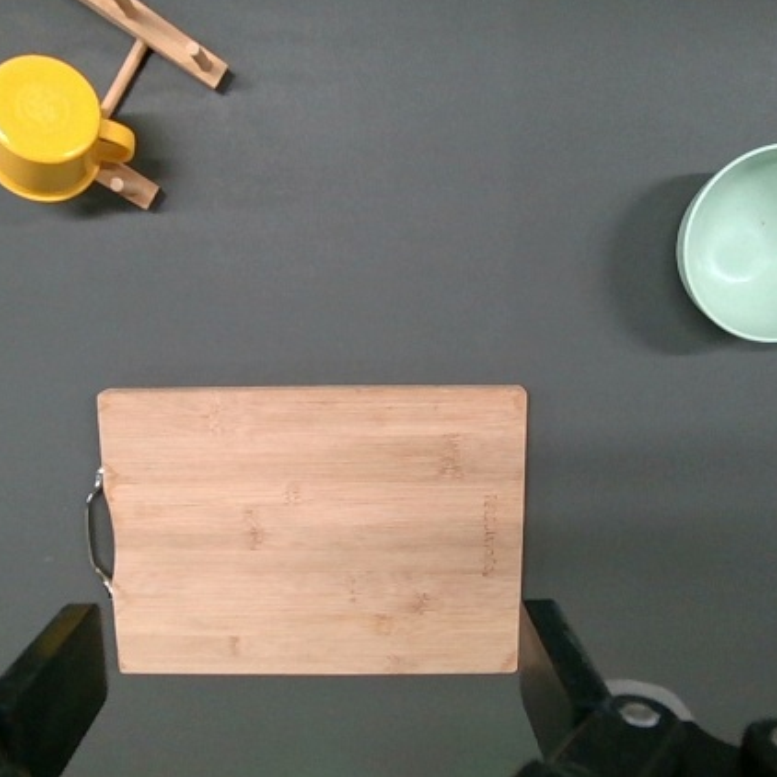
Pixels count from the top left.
Which is smaller in the real world: the yellow cup or the wooden cutting board at pixel (306,531)?
Answer: yellow cup
in the image, relative to the wooden cutting board at pixel (306,531), is the yellow cup left or right?
Answer: left
Tell me whether the yellow cup needs to go down or up in the image to reach the wooden cutting board at pixel (306,531).
Answer: down
